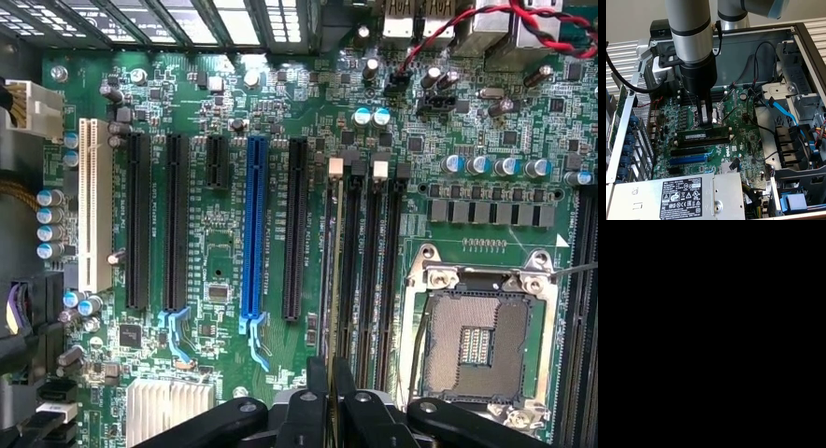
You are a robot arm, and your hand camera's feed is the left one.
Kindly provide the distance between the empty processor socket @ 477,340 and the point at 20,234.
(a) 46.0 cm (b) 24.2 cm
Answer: b
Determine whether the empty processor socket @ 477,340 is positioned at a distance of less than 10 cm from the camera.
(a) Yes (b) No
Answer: b
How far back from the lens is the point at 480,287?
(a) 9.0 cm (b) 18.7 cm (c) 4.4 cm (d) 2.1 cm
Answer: b
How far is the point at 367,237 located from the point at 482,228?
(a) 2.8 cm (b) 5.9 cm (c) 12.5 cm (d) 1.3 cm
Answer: b
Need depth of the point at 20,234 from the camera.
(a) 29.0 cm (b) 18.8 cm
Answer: b
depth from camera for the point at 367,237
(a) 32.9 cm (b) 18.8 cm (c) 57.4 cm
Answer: b
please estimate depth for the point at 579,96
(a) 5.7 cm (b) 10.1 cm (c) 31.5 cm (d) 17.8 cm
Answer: d
